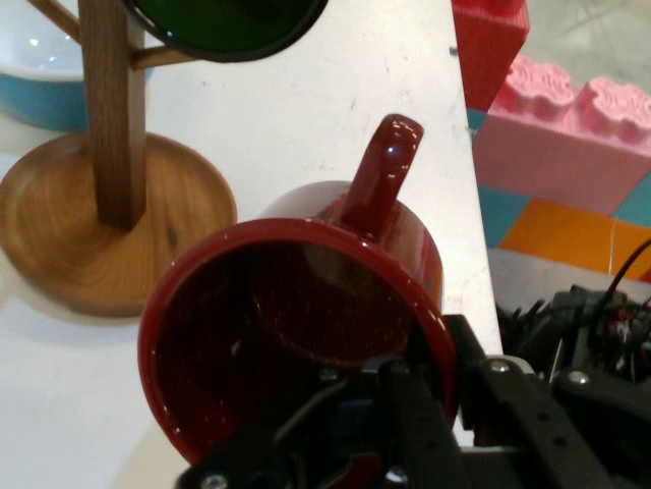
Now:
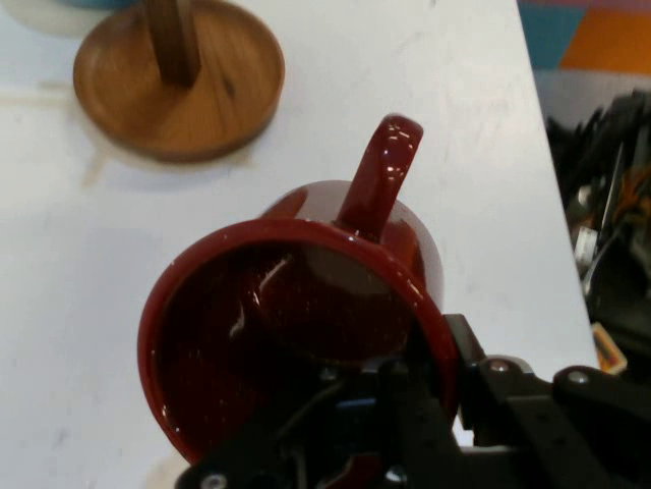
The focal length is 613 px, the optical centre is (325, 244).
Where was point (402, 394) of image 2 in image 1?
on the gripper
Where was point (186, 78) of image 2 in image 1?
[126, 219]
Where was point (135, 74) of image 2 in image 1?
[69, 208]
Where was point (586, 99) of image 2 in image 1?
[524, 283]
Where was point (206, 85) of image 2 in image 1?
[148, 230]
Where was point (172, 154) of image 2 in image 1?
[90, 304]
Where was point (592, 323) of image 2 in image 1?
out of view
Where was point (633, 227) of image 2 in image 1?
hidden
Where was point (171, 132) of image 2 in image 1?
[95, 278]
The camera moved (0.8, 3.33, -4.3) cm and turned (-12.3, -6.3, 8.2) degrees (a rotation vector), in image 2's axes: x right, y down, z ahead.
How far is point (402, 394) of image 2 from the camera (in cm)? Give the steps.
Same point in image 1: it moves with the camera, so can't triangulate
Estimated depth: about 12.2 cm
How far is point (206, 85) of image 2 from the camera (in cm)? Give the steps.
Same point in image 1: (148, 230)
Lens distortion: small
Without the rotation = (148, 230) rotated by (12.3, 6.3, -8.2) degrees = (206, 119)
Shift in y = 119 - 85 = 34 px
Pixels from centre = 119 - 244 = -125 px
Depth = (focal length * move down - pixels from centre * move ahead) / shift = (613 * 3.33 - (-125) * (-4.3)) / 34 = (2041.29 - 537.5) / 34 = 1503.79 / 34 = 44.2 cm
